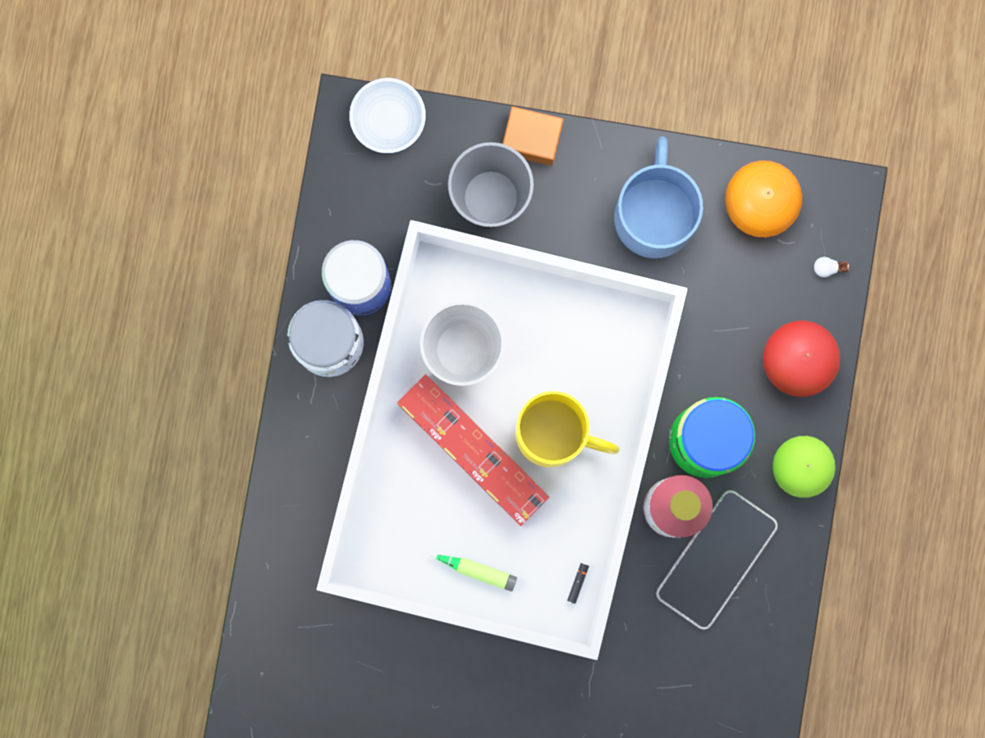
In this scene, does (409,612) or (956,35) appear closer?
(409,612)

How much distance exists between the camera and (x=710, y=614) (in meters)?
2.28

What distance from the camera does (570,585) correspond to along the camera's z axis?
229.1cm

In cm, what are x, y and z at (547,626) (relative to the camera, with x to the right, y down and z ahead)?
(5.9, 27.7, 228.7)

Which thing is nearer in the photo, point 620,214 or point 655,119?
point 620,214

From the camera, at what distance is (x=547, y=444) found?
7.543ft

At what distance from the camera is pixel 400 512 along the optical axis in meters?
2.30

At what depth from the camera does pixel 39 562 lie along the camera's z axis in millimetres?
3045

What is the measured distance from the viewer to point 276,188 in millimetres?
3088

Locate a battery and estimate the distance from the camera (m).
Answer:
[578, 583], 2.280 m

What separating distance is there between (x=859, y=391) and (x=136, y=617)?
1083 mm

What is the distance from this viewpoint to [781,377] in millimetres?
2252

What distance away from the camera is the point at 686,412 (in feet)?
7.20

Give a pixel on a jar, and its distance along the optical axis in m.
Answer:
(712,438), 2.173 m

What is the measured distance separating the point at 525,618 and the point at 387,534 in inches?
6.84

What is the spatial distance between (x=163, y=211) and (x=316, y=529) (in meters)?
0.93

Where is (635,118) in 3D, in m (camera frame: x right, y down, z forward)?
(0.208, -0.364, 3.096)

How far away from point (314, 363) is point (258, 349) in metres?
0.87
